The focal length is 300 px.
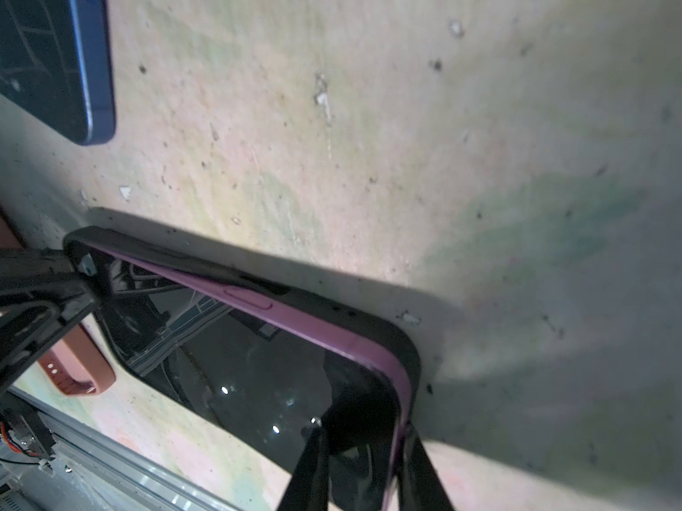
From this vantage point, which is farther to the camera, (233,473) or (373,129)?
(233,473)

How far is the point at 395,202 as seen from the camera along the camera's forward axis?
0.243 feet

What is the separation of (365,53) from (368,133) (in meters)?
0.015

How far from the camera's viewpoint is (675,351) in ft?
0.191

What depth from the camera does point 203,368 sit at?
123 mm

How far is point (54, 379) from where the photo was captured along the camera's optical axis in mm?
221

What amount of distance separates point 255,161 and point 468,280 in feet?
0.215

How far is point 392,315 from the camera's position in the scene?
3.41 inches

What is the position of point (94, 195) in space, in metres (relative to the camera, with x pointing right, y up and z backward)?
(-0.100, 0.023, -0.131)

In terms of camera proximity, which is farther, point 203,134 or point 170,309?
point 170,309

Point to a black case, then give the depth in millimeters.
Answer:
(208, 259), 113 millimeters

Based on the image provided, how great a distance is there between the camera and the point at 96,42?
0.309 feet

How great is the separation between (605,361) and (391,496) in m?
0.056

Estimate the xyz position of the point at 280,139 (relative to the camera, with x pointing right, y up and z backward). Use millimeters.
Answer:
(-16, 29, -82)

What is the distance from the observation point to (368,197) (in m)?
0.077

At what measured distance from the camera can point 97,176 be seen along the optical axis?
0.410ft

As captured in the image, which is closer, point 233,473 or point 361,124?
point 361,124

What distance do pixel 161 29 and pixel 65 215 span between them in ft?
0.349
